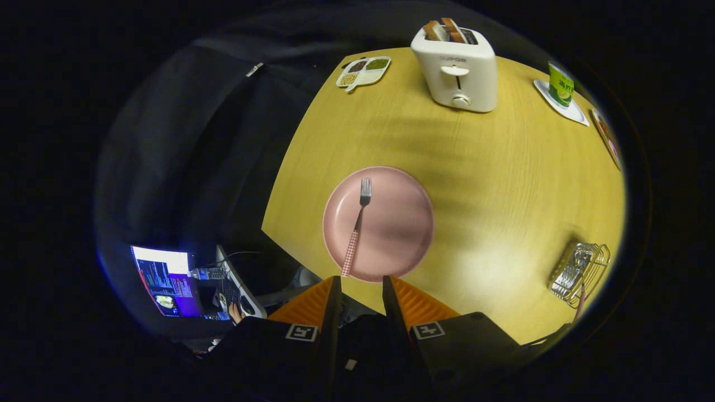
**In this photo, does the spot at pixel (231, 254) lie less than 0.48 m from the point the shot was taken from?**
no

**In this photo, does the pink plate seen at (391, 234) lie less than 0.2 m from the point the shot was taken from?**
no

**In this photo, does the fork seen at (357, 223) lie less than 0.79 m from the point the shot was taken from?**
yes

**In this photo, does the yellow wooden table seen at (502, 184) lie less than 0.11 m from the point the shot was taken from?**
no

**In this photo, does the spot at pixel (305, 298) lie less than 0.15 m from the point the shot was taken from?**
yes

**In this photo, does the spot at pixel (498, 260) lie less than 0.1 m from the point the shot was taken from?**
no

